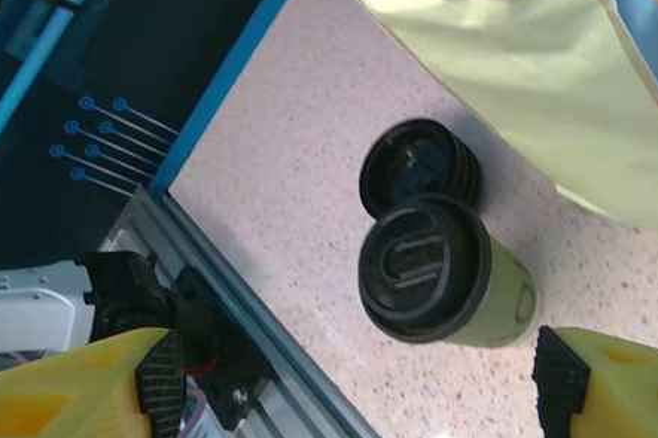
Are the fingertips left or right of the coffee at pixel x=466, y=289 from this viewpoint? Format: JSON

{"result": "left"}

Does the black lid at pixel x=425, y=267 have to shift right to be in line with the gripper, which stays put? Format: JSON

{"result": false}

